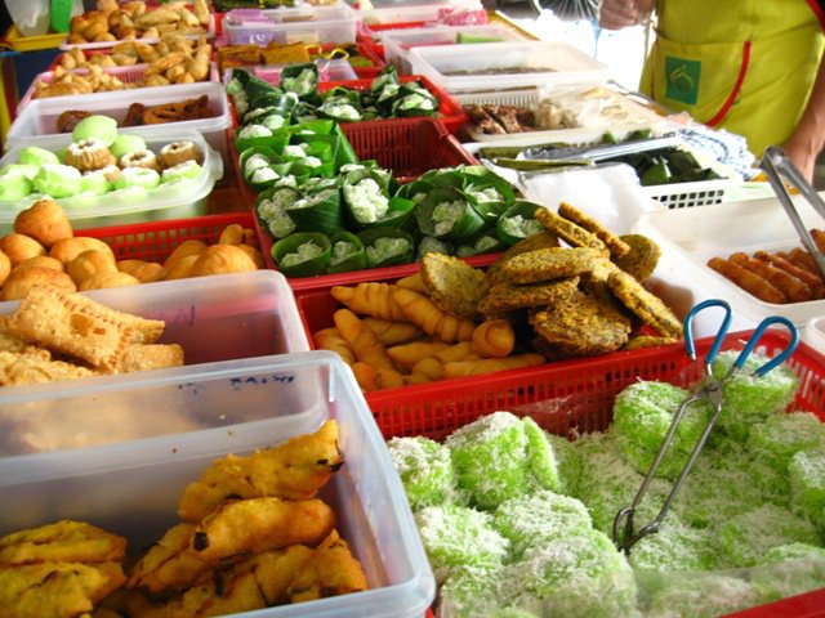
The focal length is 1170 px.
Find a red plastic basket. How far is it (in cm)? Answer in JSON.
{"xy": [164, 234], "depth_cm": 125.2}
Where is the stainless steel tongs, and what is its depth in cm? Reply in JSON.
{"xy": [701, 394], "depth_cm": 87.9}
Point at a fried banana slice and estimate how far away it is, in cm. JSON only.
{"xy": [267, 473], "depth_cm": 74.3}
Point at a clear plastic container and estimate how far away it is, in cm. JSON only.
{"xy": [117, 106], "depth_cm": 170.3}
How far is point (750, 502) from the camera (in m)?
0.84
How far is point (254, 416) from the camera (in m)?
0.82
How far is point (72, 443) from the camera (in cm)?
78.8
